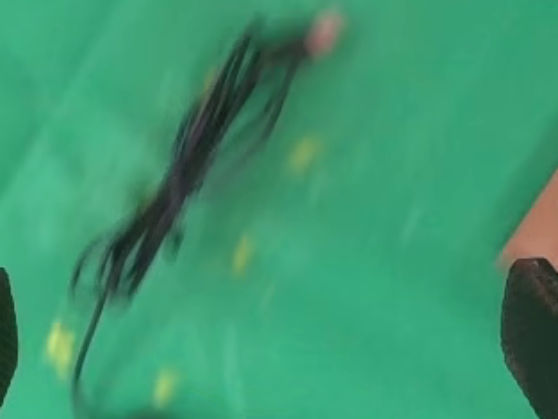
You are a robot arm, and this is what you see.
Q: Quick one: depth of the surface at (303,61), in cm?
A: 36.9 centimeters
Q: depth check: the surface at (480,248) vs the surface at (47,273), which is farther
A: the surface at (480,248)
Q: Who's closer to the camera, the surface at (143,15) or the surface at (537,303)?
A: the surface at (537,303)
